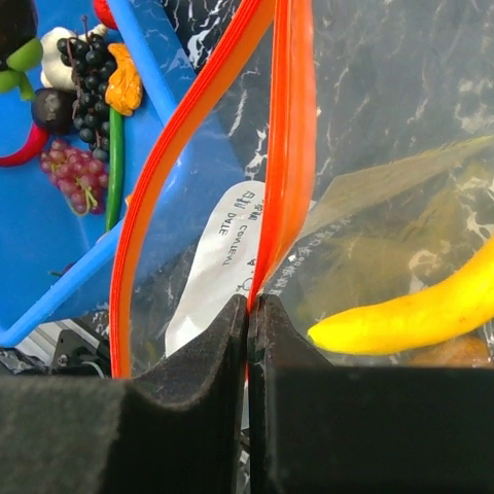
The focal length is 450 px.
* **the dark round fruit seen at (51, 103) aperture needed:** 5cm
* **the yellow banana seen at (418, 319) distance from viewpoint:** 29cm
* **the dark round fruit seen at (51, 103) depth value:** 55cm
